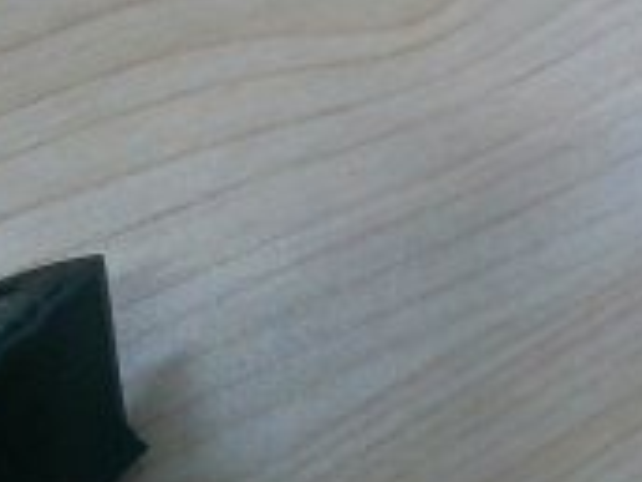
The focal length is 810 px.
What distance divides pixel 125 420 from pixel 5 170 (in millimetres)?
43

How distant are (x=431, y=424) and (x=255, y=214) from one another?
3.7cm

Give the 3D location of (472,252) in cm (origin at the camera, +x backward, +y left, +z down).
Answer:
(-10.4, -2.0, 0.1)

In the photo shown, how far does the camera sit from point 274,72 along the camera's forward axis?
0.399 ft

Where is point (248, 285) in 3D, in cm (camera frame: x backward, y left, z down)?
(-10.7, 0.9, 0.6)

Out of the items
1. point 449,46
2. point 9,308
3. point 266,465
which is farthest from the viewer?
point 449,46

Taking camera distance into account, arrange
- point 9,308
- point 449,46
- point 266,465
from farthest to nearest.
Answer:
point 449,46, point 266,465, point 9,308

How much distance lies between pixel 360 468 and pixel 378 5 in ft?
0.229

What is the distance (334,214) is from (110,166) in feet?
0.106

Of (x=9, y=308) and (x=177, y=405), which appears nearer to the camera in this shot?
(x=9, y=308)

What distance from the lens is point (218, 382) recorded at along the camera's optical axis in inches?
3.99

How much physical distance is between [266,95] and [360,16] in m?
0.019

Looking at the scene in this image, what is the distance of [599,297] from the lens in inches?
3.91

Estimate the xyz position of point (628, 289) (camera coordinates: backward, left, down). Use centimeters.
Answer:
(-9.9, -3.9, 0.6)

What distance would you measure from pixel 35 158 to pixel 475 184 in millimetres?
61

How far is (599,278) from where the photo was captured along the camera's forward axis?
3.95 inches

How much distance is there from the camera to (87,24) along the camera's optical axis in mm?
130

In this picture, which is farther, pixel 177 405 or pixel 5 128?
pixel 5 128

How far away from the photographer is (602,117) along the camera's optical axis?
11.1cm

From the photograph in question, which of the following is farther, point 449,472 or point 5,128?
point 5,128

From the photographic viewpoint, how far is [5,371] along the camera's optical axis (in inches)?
2.76

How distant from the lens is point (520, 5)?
12.2 cm

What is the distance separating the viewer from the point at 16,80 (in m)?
0.126
